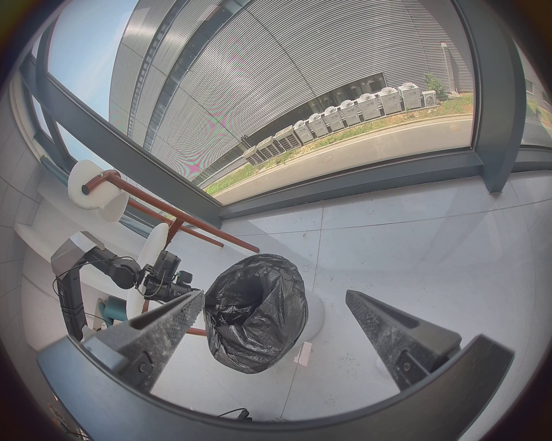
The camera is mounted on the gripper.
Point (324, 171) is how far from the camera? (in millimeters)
588 millimeters.
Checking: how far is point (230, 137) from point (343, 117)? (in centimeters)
42.2 centimeters.
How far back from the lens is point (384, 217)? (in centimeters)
42.6 centimeters.
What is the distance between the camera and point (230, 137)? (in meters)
0.537 meters.
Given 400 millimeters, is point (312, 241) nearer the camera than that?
No.
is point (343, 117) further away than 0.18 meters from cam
Yes.
